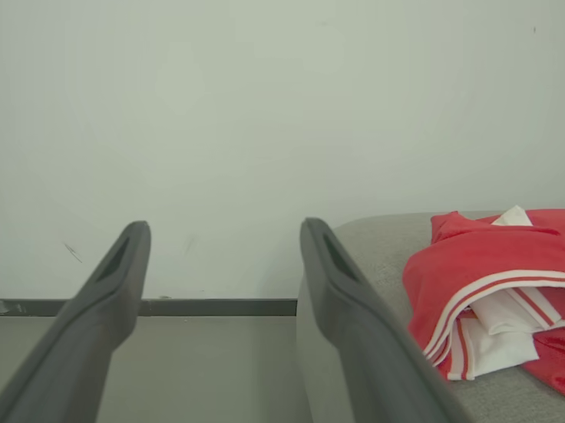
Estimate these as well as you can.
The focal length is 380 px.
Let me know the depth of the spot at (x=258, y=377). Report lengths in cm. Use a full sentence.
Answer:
The z-distance from the camera to the spot at (x=258, y=377) is 75.1 cm.
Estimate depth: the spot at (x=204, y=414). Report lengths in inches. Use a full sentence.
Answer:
From the lens, the spot at (x=204, y=414) is about 25.8 in away.
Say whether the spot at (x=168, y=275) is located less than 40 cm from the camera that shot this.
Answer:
no
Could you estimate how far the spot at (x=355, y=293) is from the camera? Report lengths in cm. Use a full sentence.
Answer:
Looking through the camera, the spot at (x=355, y=293) is about 8.5 cm away.
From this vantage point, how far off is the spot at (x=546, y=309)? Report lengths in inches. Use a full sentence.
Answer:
The range from the camera to the spot at (x=546, y=309) is 12.4 in.
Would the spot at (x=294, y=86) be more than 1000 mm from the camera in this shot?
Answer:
no
